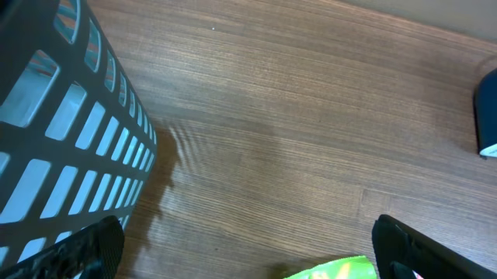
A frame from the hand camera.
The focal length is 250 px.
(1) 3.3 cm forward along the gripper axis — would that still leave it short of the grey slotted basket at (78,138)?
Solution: Yes.
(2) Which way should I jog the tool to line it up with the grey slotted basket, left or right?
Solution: Left, judging by the image.
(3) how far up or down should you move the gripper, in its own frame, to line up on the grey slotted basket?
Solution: Shift 1.5 cm up to line up.
